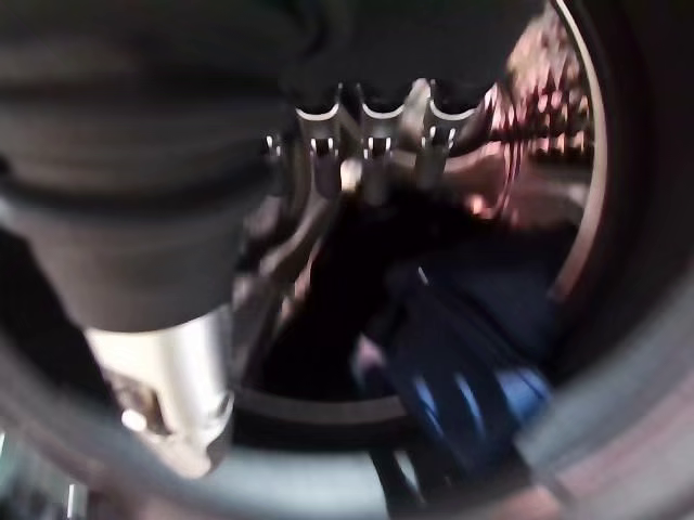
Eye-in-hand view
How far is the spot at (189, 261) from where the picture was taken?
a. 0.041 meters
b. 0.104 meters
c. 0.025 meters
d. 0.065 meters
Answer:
d.
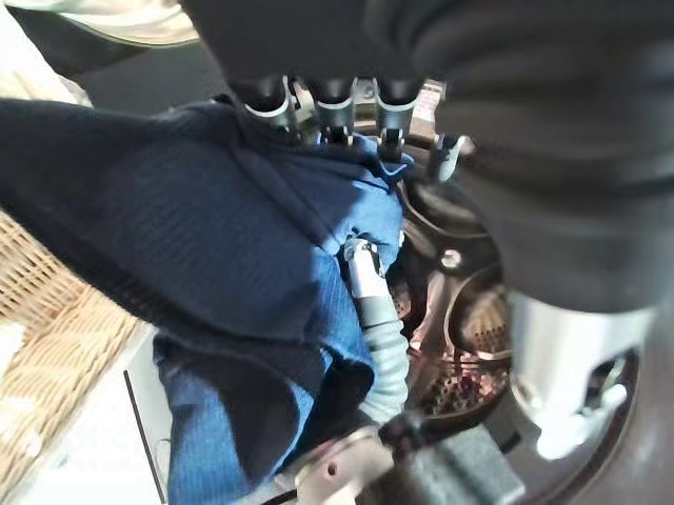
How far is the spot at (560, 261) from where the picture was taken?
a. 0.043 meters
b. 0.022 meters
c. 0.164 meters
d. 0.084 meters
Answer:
d.
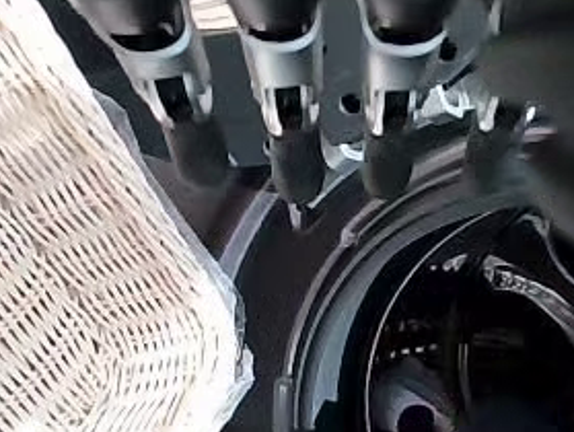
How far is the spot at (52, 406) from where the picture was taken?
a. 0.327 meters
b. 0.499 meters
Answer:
a.
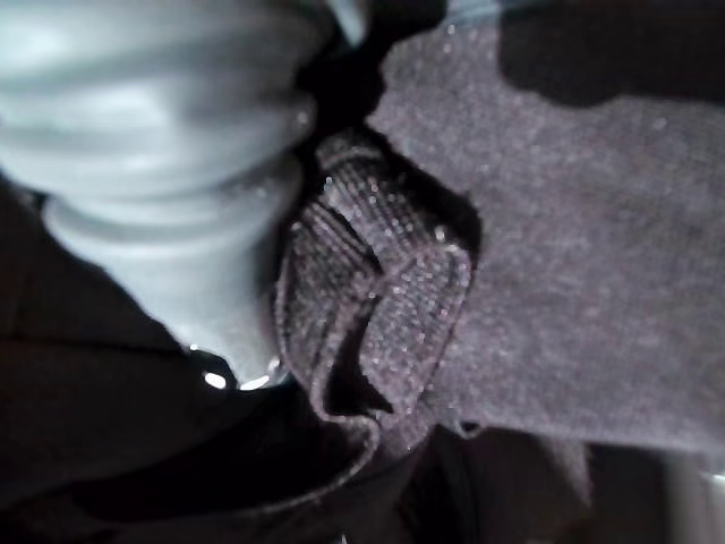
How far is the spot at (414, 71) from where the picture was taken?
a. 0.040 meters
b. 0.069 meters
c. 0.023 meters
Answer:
b.
